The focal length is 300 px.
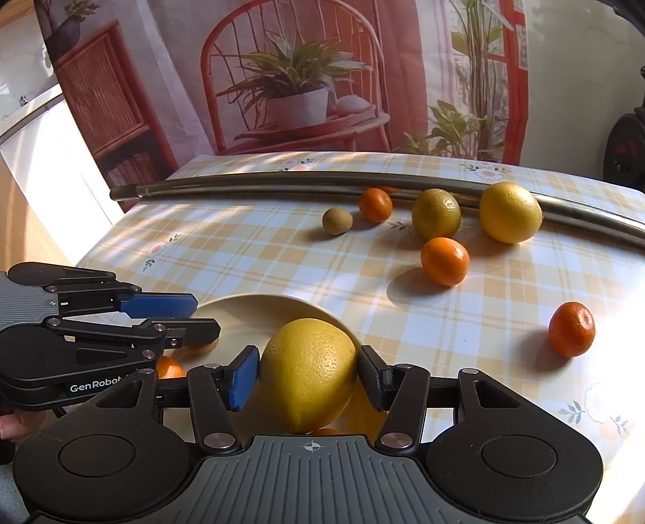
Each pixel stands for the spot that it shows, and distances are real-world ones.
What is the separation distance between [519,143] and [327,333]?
3.305 feet

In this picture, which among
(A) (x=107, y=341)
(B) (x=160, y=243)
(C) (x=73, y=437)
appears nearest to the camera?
(C) (x=73, y=437)

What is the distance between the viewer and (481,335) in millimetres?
187

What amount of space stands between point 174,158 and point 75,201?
728mm

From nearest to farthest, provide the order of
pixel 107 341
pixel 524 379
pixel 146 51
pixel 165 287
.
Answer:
1. pixel 107 341
2. pixel 524 379
3. pixel 165 287
4. pixel 146 51

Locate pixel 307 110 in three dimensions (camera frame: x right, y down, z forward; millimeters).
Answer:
(-4, -392, 612)

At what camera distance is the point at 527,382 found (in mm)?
153

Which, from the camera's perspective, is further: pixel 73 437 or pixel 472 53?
pixel 472 53

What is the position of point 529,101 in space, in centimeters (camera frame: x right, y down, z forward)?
(68.5, -56.1, 62.1)

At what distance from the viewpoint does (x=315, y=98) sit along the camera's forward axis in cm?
59.4

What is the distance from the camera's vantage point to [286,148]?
2.211 ft

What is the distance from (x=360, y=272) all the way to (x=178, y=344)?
159 mm

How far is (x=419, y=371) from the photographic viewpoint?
0.090m

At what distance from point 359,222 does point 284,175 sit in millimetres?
123

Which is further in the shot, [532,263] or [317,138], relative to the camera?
[317,138]

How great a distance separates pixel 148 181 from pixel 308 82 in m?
0.451

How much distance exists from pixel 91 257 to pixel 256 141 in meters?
0.452

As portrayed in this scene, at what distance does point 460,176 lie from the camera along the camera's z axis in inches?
13.14

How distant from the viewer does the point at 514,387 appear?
155 mm

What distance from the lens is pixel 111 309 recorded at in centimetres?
17.5

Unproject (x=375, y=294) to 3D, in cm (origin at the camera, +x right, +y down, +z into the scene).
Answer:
(5.2, 1.0, 23.6)

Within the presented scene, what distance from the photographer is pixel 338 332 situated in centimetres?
13.5

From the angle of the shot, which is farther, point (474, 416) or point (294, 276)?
point (294, 276)
